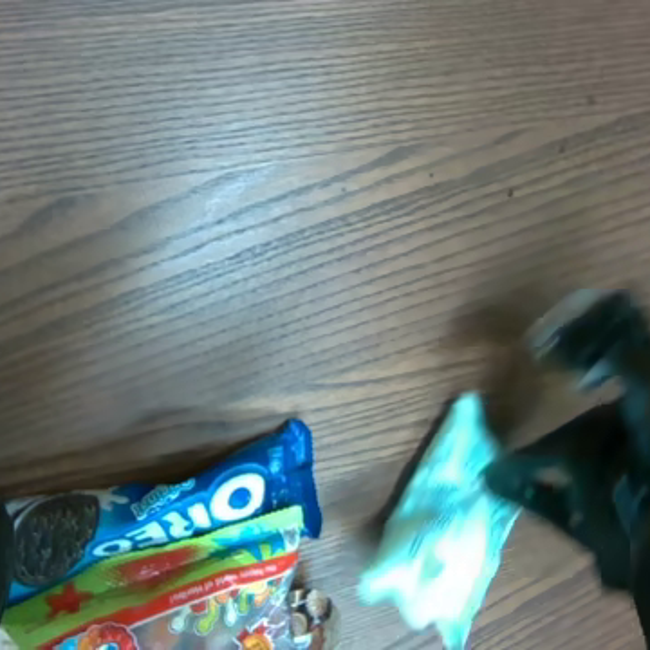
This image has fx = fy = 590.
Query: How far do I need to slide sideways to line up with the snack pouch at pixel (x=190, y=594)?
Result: Left 5.5 cm
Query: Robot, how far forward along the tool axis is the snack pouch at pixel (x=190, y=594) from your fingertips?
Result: About 11.1 cm
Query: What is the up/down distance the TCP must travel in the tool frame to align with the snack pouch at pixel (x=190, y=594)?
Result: Down 15.1 cm
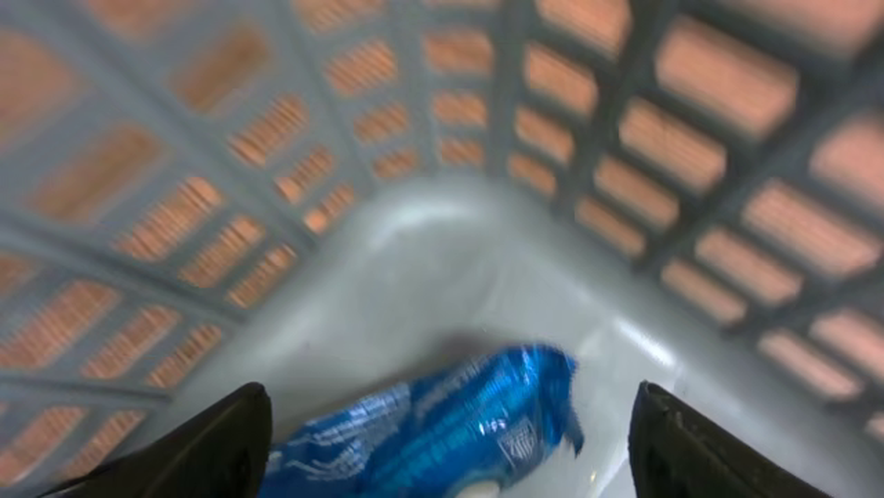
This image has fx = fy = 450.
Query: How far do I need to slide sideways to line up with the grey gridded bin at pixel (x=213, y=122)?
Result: Left 5.6 cm
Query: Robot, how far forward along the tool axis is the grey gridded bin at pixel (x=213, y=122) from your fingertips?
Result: About 4.2 cm
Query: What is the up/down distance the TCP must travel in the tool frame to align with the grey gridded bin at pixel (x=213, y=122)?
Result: Up 5.2 cm
